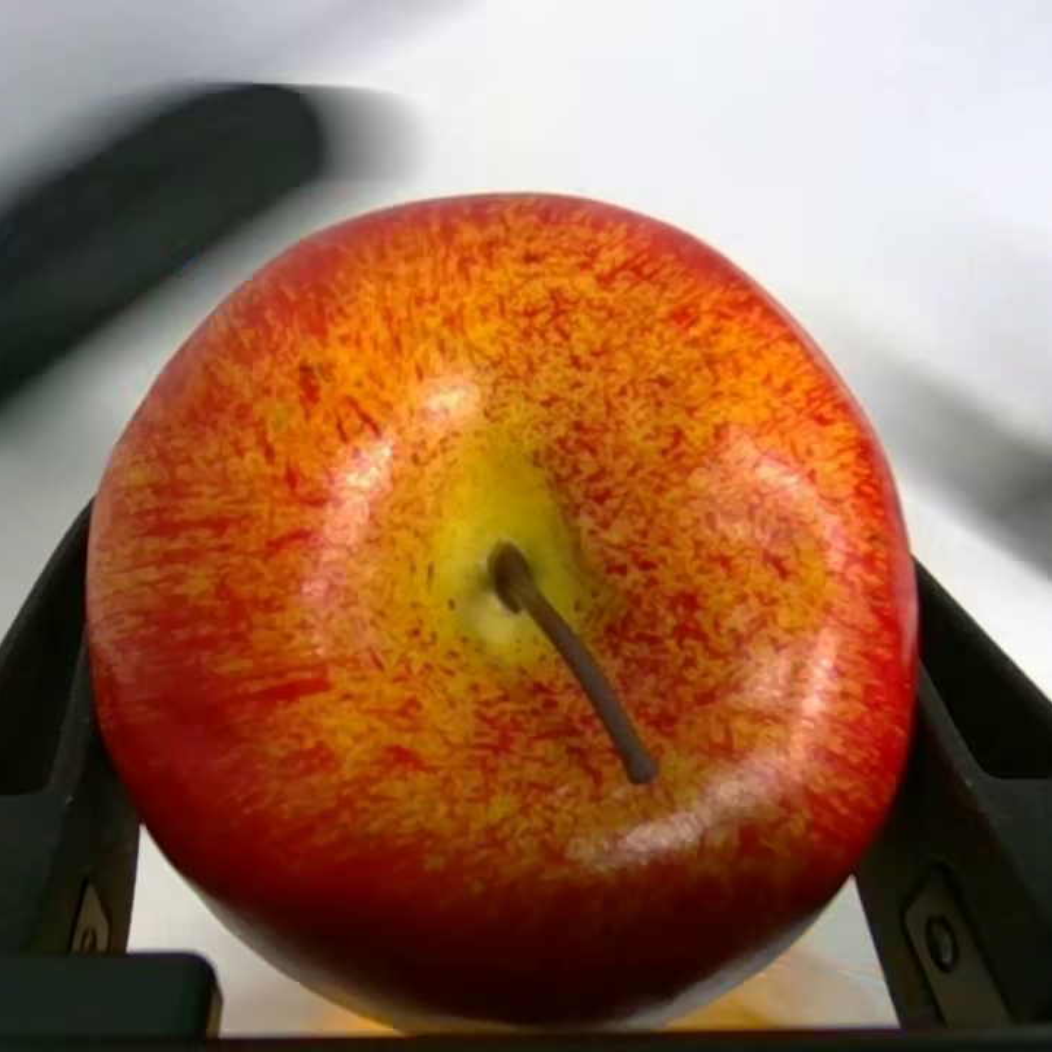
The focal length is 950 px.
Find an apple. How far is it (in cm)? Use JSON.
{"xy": [500, 428], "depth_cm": 7.4}
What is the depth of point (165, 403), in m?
0.078
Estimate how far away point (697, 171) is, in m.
0.386
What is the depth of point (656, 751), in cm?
6.8
